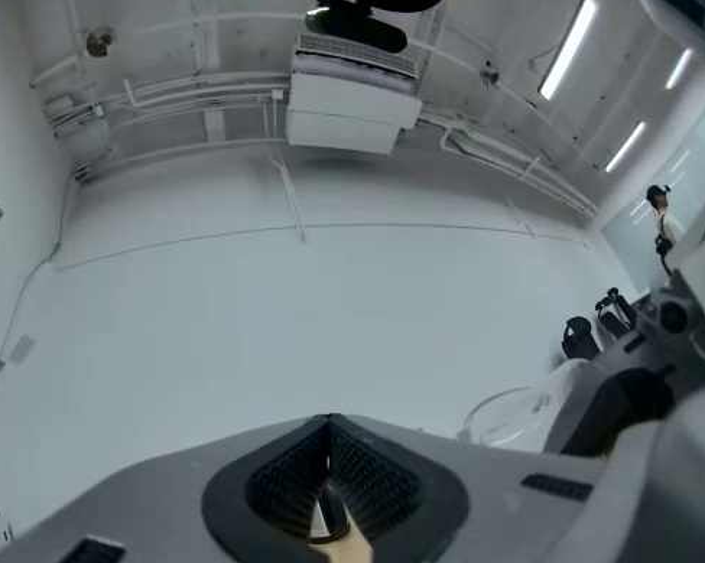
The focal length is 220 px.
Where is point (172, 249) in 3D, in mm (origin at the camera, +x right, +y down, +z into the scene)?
(-978, -211, 971)

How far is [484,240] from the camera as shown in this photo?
1776mm

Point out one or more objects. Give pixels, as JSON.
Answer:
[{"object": "cup", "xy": [513, 410]}]

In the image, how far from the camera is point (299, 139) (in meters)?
1.475

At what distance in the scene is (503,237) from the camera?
6.331 feet

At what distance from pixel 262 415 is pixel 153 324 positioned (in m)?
0.655

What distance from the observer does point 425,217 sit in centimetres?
168.0

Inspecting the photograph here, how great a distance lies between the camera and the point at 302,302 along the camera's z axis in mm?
1006

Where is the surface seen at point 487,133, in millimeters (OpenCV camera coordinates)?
(1315, -1435, 1802)

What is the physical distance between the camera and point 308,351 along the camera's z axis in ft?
2.909

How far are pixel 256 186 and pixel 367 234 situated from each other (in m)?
0.840

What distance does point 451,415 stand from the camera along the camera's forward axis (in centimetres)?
89.8

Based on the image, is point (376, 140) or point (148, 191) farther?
point (376, 140)

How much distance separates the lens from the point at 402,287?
1.219 metres

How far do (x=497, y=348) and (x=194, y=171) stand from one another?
2438 mm

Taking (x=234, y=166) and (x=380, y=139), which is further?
(x=380, y=139)

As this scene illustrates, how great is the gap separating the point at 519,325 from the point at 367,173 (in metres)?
1.654

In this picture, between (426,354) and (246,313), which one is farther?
(426,354)
